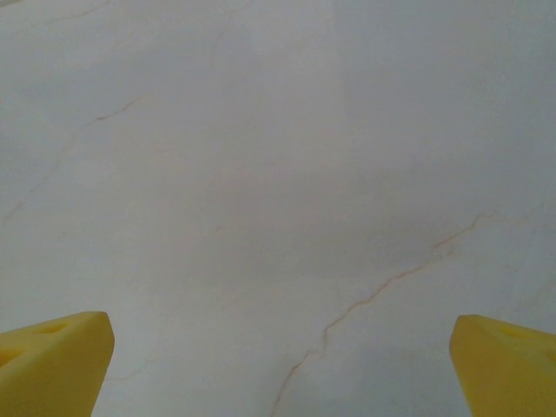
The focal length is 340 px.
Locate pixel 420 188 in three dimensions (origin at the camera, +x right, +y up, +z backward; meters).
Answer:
(0.083, 0.012, -0.198)

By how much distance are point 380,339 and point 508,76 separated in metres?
0.182

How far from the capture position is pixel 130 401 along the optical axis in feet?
0.616

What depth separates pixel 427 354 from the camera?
16.3 cm

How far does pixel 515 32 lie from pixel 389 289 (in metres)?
0.194

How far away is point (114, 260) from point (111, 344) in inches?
5.84

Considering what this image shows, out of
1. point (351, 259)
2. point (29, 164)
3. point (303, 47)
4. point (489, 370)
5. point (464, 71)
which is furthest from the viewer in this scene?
point (29, 164)

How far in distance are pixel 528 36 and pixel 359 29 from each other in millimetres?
112

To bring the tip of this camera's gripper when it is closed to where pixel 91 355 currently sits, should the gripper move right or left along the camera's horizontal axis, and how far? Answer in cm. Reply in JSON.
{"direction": "left", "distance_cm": 4.8}

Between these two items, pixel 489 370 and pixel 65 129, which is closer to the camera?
pixel 489 370

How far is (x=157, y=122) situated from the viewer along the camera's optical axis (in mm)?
274

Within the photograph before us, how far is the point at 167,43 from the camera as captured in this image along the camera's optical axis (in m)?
0.314

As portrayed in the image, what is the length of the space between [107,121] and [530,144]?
30.8 cm

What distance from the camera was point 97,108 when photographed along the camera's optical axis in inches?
11.83

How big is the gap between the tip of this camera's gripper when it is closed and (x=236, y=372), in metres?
0.104

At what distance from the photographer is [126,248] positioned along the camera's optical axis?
0.231m

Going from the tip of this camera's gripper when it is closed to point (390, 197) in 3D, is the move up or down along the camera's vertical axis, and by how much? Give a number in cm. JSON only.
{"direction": "up", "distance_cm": 4.0}

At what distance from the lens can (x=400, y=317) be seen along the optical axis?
0.565 ft

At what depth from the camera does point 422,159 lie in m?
0.204

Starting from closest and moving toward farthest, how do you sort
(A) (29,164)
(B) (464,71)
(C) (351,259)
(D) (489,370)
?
(D) (489,370) < (C) (351,259) < (B) (464,71) < (A) (29,164)

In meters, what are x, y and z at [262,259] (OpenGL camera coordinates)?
(-0.008, -0.030, -0.203)

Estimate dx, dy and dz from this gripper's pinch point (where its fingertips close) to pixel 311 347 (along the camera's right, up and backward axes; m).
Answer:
(0.017, -0.039, -0.083)

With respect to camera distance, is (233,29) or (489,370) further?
(233,29)

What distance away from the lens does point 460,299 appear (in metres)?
0.169

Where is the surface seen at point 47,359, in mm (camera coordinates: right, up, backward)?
(-47, -31, -69)

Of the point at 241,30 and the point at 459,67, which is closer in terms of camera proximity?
the point at 459,67

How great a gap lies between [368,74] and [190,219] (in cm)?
16.0
